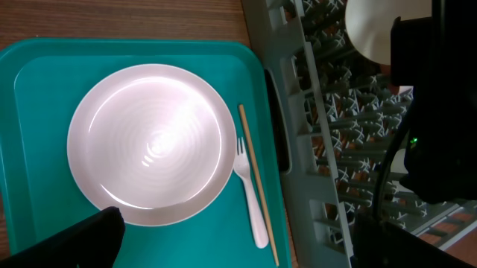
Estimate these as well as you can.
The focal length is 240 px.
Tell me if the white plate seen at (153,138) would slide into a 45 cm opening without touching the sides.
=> Yes
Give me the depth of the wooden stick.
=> 34 cm or so.
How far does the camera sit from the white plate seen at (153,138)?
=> About 29 cm.
